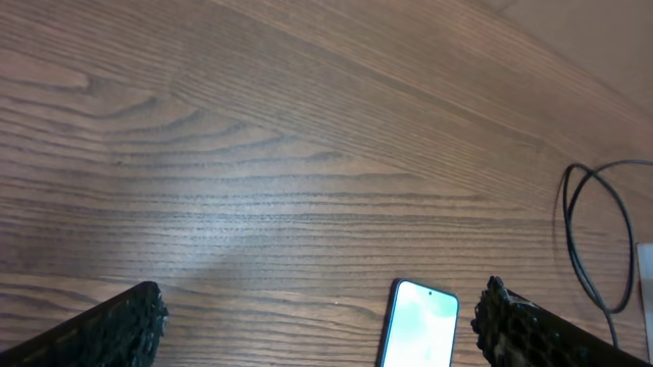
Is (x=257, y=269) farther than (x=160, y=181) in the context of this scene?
Yes

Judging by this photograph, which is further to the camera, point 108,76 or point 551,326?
point 108,76

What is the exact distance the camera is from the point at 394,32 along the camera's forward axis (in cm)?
34.0

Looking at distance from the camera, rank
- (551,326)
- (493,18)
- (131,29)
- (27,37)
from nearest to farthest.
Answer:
1. (551,326)
2. (27,37)
3. (131,29)
4. (493,18)

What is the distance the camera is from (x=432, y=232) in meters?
0.32

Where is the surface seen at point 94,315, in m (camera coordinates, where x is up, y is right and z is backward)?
(-0.028, -0.050, -0.071)

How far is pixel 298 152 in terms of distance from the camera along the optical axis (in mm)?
268

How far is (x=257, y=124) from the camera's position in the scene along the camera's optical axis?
256mm

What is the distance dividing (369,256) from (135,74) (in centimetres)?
22.3

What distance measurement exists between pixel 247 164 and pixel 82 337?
18.8 centimetres

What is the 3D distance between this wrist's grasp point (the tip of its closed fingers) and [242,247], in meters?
0.15

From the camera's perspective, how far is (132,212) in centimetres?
20.8

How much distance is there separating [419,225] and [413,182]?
0.04 meters

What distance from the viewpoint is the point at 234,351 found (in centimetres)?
22.3

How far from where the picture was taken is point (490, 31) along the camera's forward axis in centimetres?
41.9

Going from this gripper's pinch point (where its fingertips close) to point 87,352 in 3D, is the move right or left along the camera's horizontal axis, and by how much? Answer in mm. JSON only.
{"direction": "left", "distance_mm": 48}

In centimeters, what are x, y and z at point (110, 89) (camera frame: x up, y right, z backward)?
(6.2, -14.1, -21.3)

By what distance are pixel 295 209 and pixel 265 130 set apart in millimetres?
65

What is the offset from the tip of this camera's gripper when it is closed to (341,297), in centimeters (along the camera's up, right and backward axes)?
(-5.7, 1.2, -17.0)

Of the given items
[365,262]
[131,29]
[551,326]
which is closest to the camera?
[551,326]

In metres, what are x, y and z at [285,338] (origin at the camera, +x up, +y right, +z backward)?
(-0.112, -0.031, -0.240)

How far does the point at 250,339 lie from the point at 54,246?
13.2 centimetres

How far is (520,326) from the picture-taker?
7.9cm

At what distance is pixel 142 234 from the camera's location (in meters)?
0.21

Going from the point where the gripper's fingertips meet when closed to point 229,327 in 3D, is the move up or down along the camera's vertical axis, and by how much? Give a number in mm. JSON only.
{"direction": "down", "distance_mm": 64}

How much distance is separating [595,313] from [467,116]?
0.32m

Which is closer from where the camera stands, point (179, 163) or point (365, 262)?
point (179, 163)
